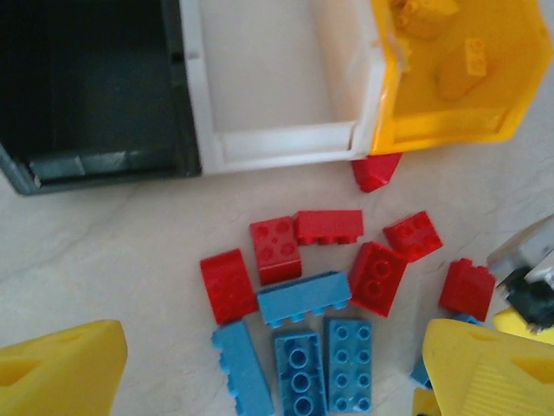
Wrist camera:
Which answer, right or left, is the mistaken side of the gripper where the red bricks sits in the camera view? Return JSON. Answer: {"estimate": "left"}
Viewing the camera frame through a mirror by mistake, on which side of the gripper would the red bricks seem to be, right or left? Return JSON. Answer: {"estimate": "left"}
